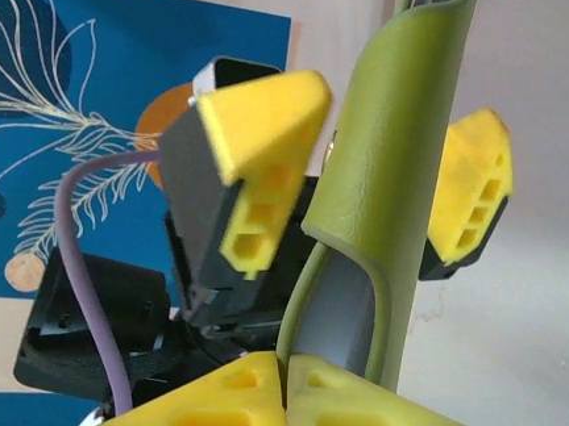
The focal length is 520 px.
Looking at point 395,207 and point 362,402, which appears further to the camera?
point 395,207

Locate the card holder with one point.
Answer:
(393, 143)

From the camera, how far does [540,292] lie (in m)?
0.396

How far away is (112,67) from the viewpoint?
0.661m

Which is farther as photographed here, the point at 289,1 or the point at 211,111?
the point at 289,1

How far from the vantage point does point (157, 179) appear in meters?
0.685

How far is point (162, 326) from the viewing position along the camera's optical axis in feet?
0.824

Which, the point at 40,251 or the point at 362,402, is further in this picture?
the point at 40,251

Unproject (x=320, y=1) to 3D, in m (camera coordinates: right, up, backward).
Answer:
(0.051, 0.299, -0.721)

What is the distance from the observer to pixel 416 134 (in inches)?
3.94

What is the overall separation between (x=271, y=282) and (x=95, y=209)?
53.5 centimetres

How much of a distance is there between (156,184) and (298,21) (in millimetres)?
301

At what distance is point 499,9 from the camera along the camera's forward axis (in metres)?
0.471

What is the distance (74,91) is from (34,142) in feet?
0.270

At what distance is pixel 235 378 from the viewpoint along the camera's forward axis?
3.24 inches

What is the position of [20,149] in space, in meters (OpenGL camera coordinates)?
(-0.335, 0.081, -0.646)

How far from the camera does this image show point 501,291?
43.9 centimetres

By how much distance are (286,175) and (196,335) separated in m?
0.130
